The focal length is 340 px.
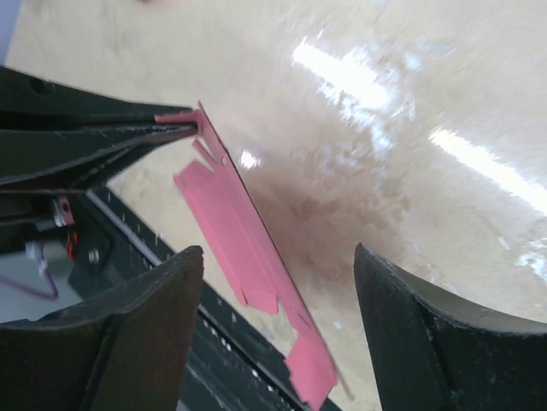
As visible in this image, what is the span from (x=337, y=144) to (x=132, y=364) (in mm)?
278

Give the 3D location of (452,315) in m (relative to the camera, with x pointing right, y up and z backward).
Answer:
(0.037, -0.022, -0.071)

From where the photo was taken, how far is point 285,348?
1.195 feet

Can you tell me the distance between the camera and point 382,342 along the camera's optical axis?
107 mm

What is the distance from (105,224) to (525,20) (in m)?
0.500

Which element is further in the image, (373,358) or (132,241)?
(132,241)

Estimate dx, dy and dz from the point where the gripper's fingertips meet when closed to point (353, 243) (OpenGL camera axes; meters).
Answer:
(0.072, -0.014, -0.175)

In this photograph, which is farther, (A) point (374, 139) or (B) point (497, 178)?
(A) point (374, 139)

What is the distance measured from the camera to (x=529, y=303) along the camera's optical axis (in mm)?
268

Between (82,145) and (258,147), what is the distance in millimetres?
217

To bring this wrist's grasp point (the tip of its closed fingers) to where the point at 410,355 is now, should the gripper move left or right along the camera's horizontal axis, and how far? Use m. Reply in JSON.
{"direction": "right", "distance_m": 0.034}

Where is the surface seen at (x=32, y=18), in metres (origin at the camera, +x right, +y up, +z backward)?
(-0.366, 0.284, -0.492)

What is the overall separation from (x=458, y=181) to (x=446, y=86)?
0.080 meters

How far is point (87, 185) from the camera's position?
7.79 inches

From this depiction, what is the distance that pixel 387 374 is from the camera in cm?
10.3

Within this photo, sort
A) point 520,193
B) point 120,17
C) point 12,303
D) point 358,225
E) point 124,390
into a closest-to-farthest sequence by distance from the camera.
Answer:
1. point 124,390
2. point 520,193
3. point 358,225
4. point 120,17
5. point 12,303

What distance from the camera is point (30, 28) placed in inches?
19.56

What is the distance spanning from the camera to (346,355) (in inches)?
13.25

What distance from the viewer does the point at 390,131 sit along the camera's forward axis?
302mm

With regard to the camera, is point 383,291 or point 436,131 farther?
point 436,131

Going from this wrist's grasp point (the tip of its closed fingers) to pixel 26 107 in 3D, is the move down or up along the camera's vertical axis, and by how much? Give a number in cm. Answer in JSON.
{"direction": "up", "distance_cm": 6.1}

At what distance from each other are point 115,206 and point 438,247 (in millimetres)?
398

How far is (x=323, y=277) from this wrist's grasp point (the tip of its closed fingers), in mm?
202

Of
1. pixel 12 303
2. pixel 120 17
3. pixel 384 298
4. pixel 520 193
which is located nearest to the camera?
pixel 384 298

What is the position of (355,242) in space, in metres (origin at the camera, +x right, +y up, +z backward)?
(0.072, -0.031, -0.323)

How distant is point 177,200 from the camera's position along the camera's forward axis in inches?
16.10

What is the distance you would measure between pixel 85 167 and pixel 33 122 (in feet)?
0.132
